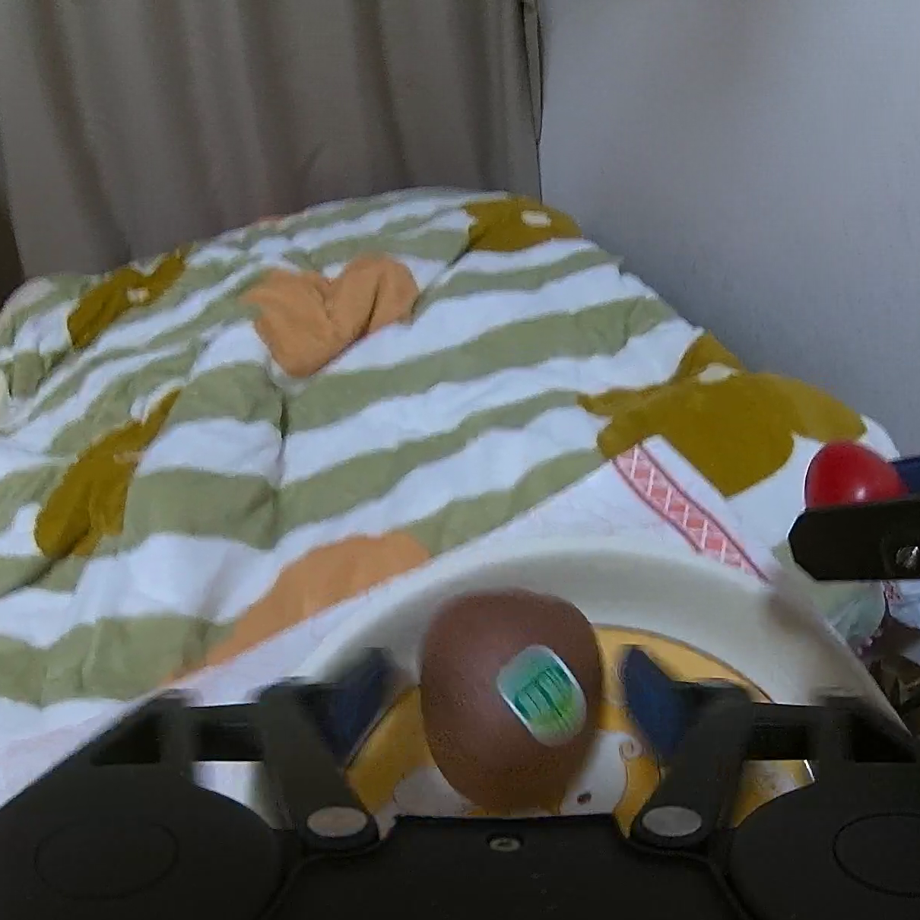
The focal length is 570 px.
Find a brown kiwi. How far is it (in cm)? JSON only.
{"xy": [487, 746], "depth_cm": 13.5}
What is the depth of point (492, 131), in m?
0.999
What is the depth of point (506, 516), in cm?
40.2
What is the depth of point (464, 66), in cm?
87.4
